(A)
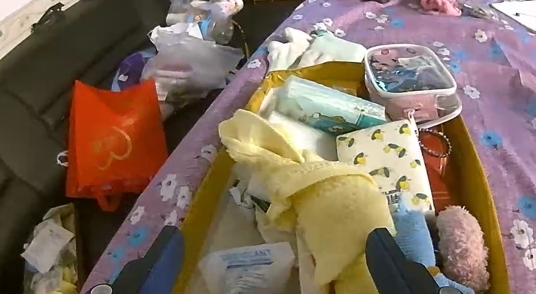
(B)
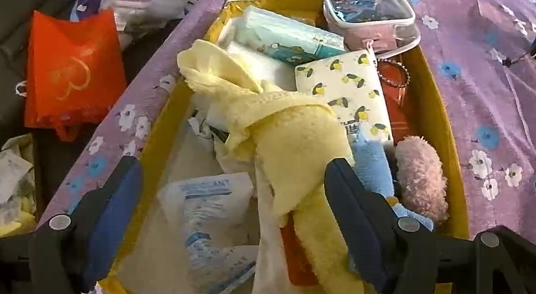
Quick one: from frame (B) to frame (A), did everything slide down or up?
down
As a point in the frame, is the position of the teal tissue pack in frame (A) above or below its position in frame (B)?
below
